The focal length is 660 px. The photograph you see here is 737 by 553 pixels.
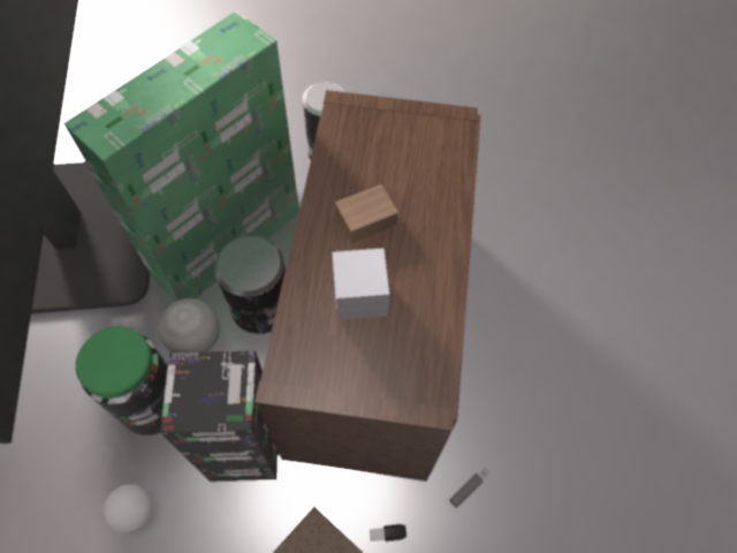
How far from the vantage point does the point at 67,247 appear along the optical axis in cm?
81.3

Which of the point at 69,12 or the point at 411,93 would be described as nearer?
the point at 69,12

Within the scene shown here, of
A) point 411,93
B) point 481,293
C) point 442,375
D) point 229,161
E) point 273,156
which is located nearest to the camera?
point 442,375

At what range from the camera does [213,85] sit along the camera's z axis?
58.1 centimetres

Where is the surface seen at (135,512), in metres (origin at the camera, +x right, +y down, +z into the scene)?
(-0.229, 0.232, 0.644)

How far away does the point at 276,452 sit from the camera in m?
0.698

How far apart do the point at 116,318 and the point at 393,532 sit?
0.406 metres

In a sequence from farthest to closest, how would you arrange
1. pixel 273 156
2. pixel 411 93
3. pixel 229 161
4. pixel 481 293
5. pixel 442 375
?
pixel 411 93 → pixel 481 293 → pixel 273 156 → pixel 229 161 → pixel 442 375

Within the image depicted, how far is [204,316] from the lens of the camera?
72.3cm

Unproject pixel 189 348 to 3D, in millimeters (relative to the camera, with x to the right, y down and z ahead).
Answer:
(-196, 79, 718)

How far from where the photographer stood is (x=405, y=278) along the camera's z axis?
57.9 cm

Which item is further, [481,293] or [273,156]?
[481,293]

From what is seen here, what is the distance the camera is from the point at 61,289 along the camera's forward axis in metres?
0.790

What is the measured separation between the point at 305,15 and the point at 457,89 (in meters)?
0.276

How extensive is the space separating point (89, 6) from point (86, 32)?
0.195 feet

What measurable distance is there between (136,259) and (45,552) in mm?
337

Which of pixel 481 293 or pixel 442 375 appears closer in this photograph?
pixel 442 375

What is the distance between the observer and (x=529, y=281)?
0.817 metres

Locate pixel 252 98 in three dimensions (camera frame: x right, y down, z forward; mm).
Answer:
(-112, -172, 634)

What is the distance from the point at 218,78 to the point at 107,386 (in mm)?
295

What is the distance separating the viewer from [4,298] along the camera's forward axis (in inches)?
23.80

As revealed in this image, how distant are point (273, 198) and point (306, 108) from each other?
11.3 centimetres

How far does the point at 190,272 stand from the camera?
750mm
